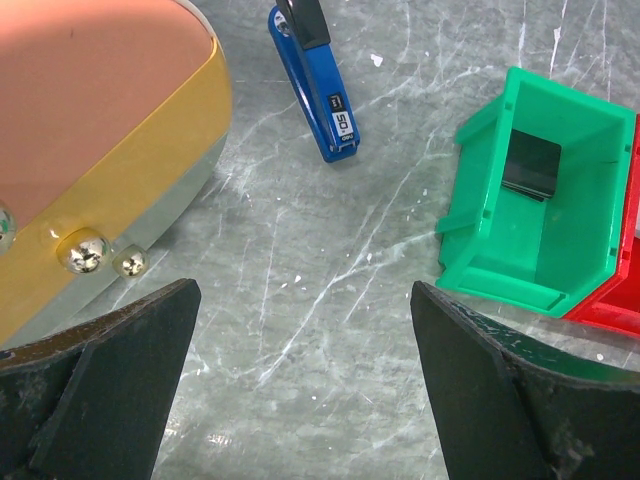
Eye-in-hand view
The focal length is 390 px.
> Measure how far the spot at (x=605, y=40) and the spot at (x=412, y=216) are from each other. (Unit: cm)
30.4
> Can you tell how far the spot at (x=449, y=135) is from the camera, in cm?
38.1
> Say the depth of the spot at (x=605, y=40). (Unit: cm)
42.3
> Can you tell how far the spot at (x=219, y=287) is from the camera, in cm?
33.1
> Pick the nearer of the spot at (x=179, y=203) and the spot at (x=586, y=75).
spot at (x=179, y=203)
